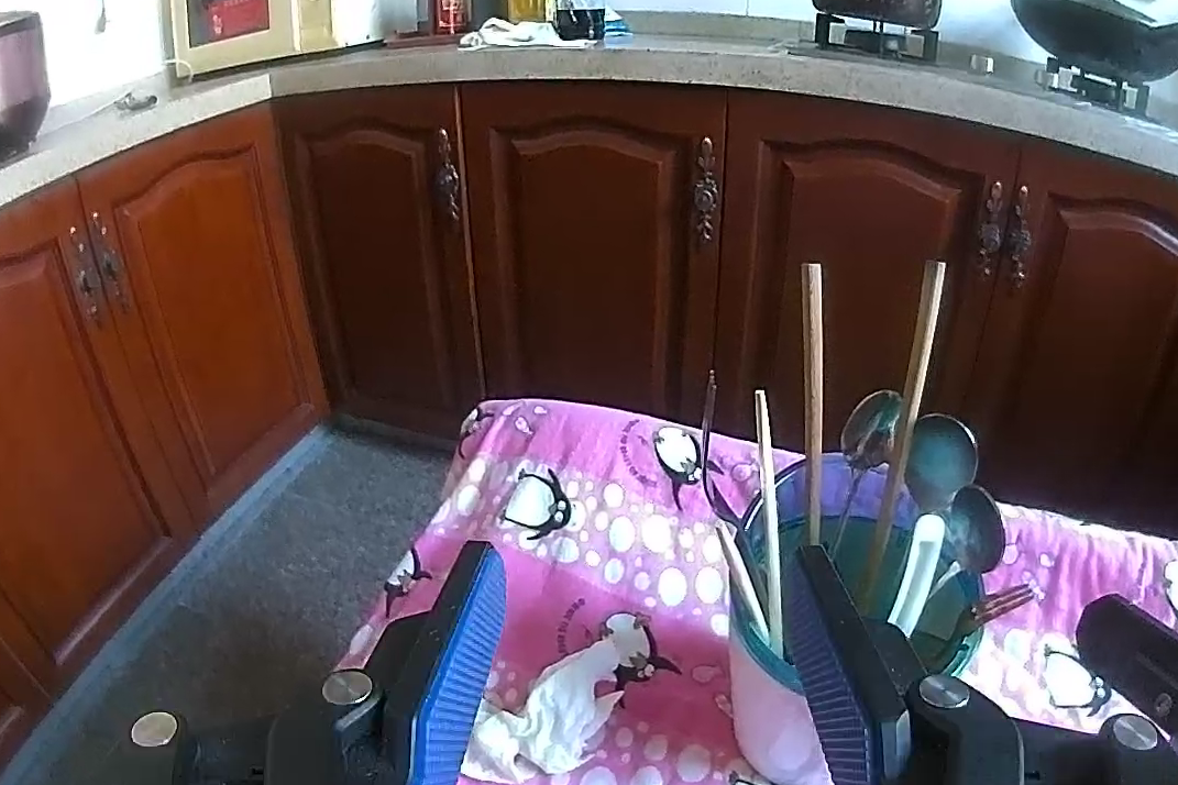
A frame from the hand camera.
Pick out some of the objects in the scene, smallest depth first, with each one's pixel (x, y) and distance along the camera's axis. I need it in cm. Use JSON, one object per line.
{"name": "metal spoon", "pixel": [976, 537], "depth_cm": 27.1}
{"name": "wooden chopstick", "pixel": [932, 293], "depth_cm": 27.8}
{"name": "metal spoon", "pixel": [943, 462], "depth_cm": 28.6}
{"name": "metal spoon", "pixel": [867, 437], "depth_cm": 29.8}
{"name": "white cloth", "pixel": [560, 723], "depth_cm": 31.5}
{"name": "white cloth", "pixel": [496, 32], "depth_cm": 95.8}

